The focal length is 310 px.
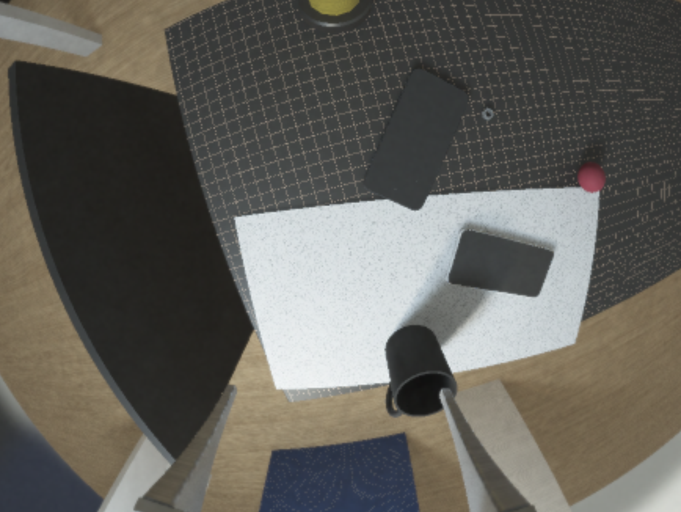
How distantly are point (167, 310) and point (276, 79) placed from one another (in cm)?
38.3

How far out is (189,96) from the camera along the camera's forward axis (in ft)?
1.06

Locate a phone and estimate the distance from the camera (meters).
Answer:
(416, 140), 0.330 meters

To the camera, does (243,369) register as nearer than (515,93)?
No

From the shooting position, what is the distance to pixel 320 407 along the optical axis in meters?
1.56

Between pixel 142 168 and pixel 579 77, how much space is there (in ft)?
2.31

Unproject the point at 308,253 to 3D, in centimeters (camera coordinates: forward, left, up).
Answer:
(38.4, 4.0, 0.3)

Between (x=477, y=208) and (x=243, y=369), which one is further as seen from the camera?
(x=243, y=369)

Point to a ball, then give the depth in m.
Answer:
[590,176], 0.307 m

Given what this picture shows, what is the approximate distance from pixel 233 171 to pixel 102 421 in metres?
2.76

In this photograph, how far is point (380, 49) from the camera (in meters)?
0.30

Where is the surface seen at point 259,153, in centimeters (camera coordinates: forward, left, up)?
(34.7, 9.6, 12.2)

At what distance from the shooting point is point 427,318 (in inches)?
16.19

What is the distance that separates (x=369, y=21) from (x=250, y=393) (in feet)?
5.60

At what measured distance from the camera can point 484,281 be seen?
384 mm

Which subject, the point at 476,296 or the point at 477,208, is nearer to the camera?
the point at 477,208

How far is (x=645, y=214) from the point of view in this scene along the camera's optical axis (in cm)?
35.5

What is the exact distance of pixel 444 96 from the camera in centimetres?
31.1

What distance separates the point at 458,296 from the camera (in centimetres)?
40.0

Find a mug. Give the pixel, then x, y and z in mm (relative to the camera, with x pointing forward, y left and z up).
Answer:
(410,362), at (344, -82, -125)
